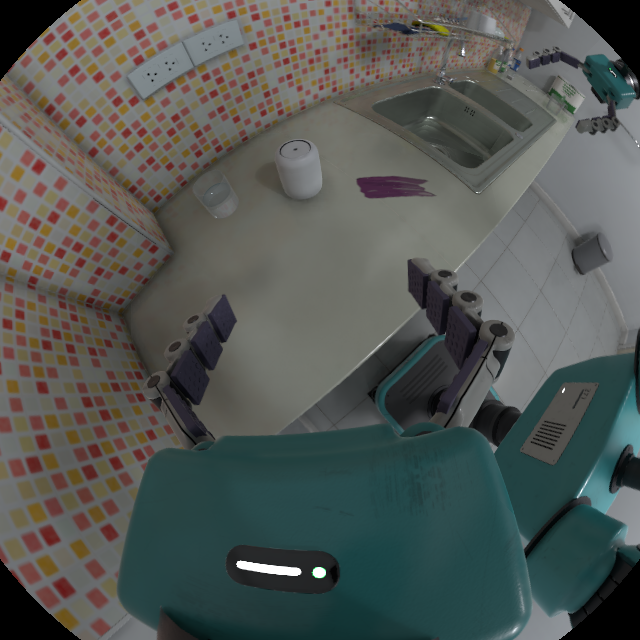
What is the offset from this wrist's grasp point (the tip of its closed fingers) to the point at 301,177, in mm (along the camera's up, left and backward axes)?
(230, 30, -220)

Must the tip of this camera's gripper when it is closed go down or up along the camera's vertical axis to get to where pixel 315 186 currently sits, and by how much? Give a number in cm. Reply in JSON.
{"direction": "up", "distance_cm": 23.4}

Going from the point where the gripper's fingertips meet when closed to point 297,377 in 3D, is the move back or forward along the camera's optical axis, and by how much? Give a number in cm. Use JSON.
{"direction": "forward", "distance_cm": 23.4}

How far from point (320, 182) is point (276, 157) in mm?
103

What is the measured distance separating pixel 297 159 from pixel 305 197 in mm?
96

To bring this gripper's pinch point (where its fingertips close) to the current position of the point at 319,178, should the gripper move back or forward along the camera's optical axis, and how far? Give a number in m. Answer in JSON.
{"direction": "forward", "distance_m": 0.250}

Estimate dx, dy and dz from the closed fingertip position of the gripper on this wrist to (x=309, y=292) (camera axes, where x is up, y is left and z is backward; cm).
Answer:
(2.8, 1.5, -25.8)

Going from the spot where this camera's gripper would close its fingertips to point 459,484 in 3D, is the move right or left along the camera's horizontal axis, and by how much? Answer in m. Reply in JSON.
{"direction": "right", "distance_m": 0.026}

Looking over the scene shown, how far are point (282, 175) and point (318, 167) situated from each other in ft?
0.217

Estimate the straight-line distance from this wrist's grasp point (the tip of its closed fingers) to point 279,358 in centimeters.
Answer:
26.3

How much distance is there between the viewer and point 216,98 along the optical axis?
339 millimetres

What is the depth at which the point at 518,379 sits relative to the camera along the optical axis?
1.103m

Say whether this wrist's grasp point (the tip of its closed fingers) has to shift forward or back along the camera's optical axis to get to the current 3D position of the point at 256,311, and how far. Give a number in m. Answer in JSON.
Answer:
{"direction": "forward", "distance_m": 0.260}

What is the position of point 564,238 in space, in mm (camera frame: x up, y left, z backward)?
(709, -2128, -1226)

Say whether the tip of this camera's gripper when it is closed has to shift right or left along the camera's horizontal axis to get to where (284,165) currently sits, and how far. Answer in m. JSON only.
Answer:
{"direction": "left", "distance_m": 0.057}

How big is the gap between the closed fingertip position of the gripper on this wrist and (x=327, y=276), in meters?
0.267

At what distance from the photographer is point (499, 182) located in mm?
423

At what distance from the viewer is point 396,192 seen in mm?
431

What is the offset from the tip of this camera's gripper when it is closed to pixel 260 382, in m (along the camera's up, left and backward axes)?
(-0.123, 0.097, -0.237)

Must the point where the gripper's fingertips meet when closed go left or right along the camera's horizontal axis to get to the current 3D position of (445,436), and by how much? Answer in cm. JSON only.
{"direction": "right", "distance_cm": 2.6}
